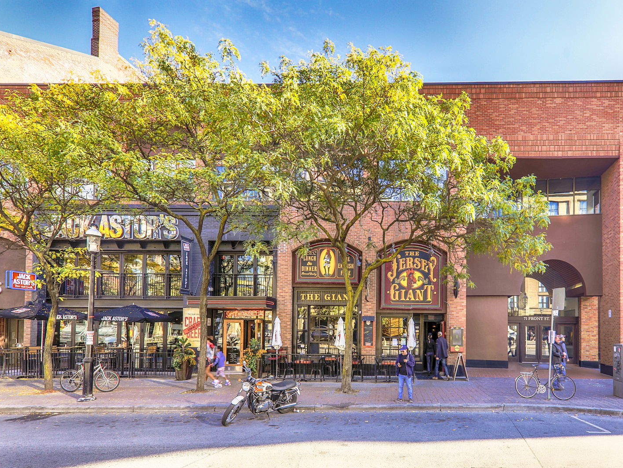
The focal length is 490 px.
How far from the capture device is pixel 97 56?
3141 cm

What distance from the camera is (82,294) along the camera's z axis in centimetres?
2113

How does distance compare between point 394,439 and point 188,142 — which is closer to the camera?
point 394,439

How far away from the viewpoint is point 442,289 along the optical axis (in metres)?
19.6

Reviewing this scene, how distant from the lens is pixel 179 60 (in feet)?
45.1

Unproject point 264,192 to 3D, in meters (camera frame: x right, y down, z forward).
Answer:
(-1.39, -1.22, 14.31)

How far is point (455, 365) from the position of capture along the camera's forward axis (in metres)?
18.6

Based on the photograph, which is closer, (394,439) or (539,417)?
(394,439)

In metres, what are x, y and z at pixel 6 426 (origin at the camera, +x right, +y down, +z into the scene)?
(-6.98, 4.40, 10.99)

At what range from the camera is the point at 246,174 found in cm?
1406

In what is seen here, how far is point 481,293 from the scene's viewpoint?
21.8 m

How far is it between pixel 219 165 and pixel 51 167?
16.0ft

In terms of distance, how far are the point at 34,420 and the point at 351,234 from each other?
1268 centimetres

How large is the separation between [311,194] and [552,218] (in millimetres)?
12812

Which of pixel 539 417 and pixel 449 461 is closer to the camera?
pixel 449 461

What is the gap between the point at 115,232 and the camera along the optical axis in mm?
20549

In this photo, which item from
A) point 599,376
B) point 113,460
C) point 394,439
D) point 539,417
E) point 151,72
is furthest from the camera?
point 599,376

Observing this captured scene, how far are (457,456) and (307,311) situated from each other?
11.9 m

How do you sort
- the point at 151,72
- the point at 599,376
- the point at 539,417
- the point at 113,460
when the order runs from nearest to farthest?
the point at 113,460, the point at 539,417, the point at 151,72, the point at 599,376

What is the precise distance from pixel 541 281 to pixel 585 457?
18.5 meters

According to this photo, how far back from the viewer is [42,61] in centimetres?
2957

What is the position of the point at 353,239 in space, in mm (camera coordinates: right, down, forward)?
(1722, 242, 19958)

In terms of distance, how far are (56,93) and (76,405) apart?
938 cm
